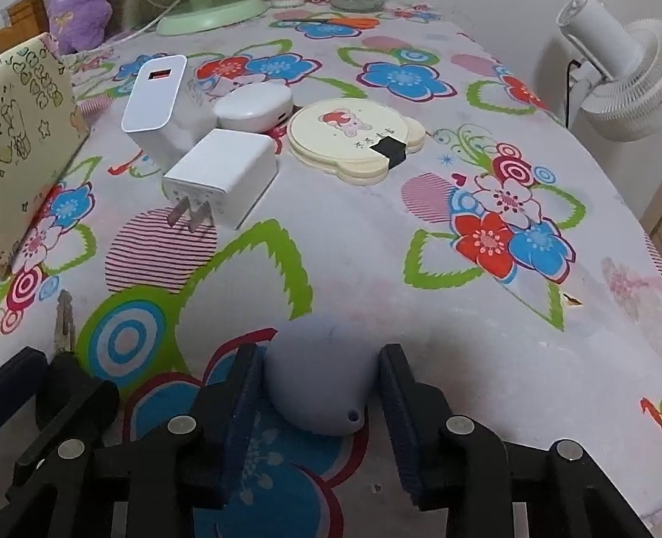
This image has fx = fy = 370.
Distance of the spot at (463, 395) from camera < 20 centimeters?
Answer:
yes
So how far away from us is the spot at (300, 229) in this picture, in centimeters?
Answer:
17.0 centimeters
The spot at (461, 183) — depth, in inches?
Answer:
7.6 inches
